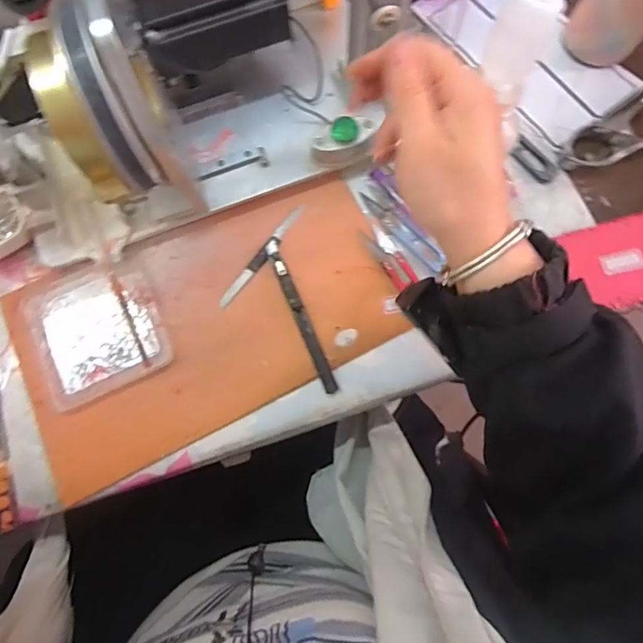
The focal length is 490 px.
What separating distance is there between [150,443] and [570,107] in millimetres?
474

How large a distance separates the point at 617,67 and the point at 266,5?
0.344 meters

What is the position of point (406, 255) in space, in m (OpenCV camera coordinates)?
(0.073, -0.059, 0.424)

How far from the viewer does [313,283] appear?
42.2 centimetres

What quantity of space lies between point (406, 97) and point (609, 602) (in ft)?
0.883

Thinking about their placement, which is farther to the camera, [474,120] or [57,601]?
[57,601]

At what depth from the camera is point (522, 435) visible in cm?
27.6

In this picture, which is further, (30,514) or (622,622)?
(30,514)

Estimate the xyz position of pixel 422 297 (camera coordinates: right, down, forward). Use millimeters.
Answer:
(67, -17, 332)

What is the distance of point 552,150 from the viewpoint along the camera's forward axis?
441mm

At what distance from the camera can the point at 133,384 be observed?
1.351ft

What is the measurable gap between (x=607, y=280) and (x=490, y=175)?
21.9 centimetres

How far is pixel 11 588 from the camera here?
1.288 ft

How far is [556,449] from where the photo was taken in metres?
0.267

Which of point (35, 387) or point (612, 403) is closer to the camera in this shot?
point (612, 403)

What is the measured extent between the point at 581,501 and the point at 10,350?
433 mm

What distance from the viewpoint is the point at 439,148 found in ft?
0.790

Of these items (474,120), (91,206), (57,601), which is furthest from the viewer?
(91,206)

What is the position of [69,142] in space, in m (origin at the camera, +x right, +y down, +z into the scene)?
(-0.148, -0.105, 0.272)

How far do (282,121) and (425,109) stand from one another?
22.1 cm

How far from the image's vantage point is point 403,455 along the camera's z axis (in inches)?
16.26

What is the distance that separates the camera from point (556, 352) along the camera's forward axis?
270 millimetres

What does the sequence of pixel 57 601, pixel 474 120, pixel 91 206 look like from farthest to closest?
pixel 91 206 > pixel 57 601 > pixel 474 120
